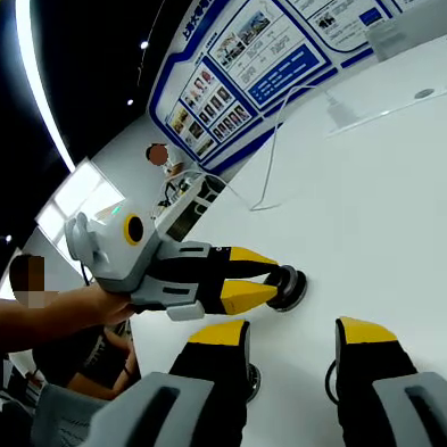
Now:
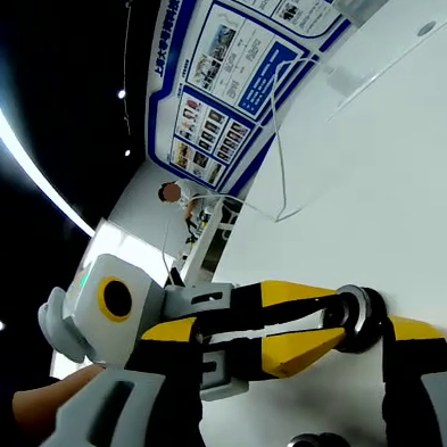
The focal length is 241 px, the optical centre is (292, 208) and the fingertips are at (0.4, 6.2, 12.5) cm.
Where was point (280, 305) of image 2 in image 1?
[240, 261]
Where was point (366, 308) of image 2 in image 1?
[293, 281]
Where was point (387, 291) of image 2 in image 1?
[311, 277]
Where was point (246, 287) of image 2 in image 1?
[220, 247]
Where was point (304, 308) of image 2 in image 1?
[255, 270]
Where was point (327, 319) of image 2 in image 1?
[267, 280]
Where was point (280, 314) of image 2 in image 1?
[240, 271]
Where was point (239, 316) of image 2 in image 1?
[211, 263]
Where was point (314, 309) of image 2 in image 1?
[262, 273]
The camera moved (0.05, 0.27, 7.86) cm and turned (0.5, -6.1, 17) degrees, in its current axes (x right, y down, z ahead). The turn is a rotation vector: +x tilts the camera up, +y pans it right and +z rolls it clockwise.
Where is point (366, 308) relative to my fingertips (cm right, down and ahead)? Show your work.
In image 1: (293, 281)
Lens distortion: too large to triangulate
Estimated depth ~ 11.9 cm
Right of the camera ~ 4.0 cm
Down from the camera ~ 5.5 cm
Offset = (right, down, depth) - fingertips = (4.0, 5.5, 11.9) - (0.4, 6.2, 12.5) = (3.6, -0.7, -0.6) cm
Would closing now pinch that exact spot? maybe
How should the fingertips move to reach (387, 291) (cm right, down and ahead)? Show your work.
In image 1: (311, 277)
Lens distortion: too large to triangulate
Estimated depth ~ 13.4 cm
Right of the camera ~ 5.8 cm
Down from the camera ~ 5.1 cm
Offset = (right, down, depth) - fingertips = (5.8, 5.1, 13.4) - (0.4, 6.2, 12.5) = (5.4, -1.1, 0.9) cm
Would closing now pinch that exact spot? no
